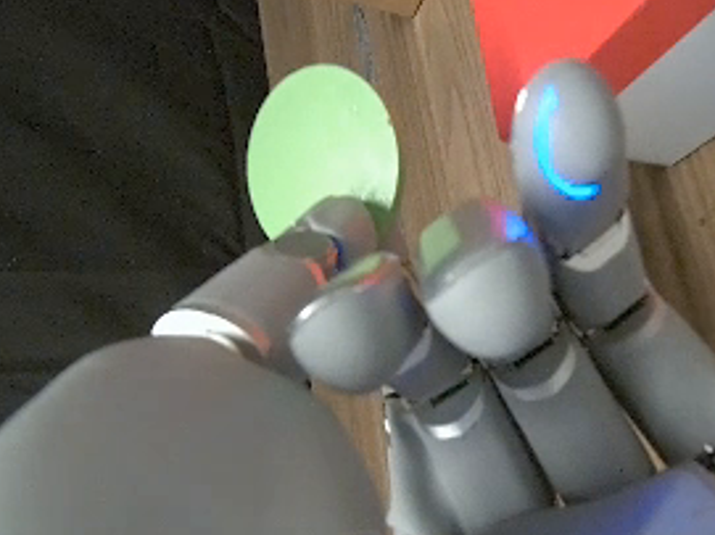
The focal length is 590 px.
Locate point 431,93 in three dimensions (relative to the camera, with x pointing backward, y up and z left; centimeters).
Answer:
(-40.0, 10.2, -5.2)

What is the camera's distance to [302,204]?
138mm

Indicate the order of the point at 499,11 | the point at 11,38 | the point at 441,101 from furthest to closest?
the point at 11,38 > the point at 441,101 > the point at 499,11

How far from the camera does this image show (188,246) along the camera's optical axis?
685 millimetres

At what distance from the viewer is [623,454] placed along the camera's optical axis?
0.085 m

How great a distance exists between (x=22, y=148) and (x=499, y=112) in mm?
610

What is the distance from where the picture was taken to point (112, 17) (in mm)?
755

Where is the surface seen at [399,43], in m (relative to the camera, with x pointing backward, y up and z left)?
(-0.444, 0.143, -0.035)

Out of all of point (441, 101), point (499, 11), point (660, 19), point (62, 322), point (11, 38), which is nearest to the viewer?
point (660, 19)

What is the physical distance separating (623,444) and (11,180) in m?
0.692

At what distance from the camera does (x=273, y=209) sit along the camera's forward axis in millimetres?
140

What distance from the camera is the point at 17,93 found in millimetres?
692

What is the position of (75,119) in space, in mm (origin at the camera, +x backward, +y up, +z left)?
(-699, 134, 285)

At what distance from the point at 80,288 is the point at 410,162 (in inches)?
15.18

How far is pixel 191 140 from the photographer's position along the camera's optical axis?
0.730 meters

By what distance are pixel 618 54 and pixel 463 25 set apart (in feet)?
0.746

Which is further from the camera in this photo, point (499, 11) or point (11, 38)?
point (11, 38)

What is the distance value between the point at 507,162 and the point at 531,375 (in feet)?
0.824

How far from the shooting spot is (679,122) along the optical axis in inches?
7.33

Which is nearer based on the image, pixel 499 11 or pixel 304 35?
pixel 499 11

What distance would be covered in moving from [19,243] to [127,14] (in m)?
0.278

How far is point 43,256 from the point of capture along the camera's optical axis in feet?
2.104

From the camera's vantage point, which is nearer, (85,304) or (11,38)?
(85,304)
